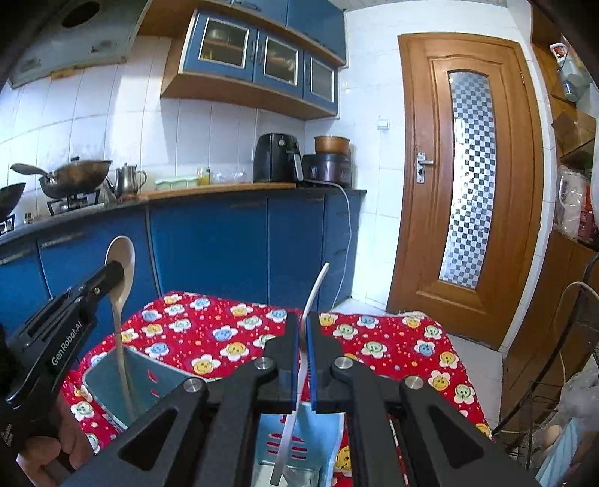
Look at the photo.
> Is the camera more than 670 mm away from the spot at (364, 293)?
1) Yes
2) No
1) Yes
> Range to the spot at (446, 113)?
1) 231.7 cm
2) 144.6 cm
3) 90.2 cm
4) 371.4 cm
3) 90.2 cm
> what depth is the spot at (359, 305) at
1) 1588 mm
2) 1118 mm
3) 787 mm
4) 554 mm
1) 1588 mm
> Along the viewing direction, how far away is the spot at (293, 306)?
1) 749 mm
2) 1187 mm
2) 1187 mm
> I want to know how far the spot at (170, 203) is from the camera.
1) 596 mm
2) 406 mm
1) 596 mm
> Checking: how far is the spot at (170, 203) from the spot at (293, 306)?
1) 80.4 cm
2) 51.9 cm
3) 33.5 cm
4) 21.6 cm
1) 80.4 cm
